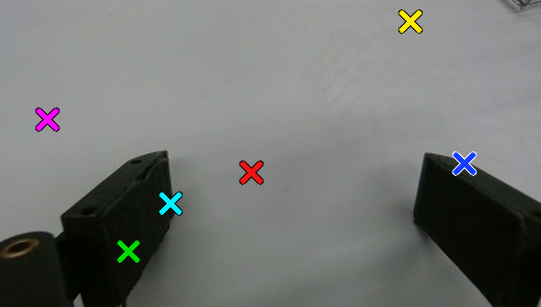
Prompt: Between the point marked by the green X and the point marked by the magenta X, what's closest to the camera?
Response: The point marked by the green X.

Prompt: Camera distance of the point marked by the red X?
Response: 11.5 cm.

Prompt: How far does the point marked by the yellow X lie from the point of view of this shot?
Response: 15.3 cm.

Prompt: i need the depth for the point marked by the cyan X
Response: 9.9 cm.

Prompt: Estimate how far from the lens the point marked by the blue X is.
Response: 8.0 cm.

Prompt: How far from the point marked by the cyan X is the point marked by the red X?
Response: 3.2 cm.

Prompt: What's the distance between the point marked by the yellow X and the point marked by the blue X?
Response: 10.4 cm.

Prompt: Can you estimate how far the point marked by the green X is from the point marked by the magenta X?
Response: 9.4 cm.

